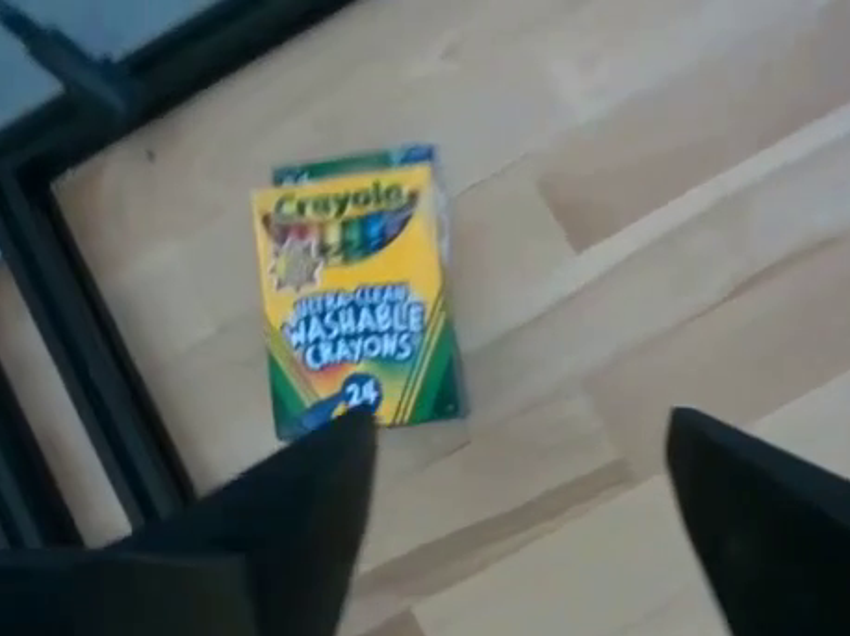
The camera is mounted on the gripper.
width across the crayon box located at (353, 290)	7 cm
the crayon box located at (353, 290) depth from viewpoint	22 cm
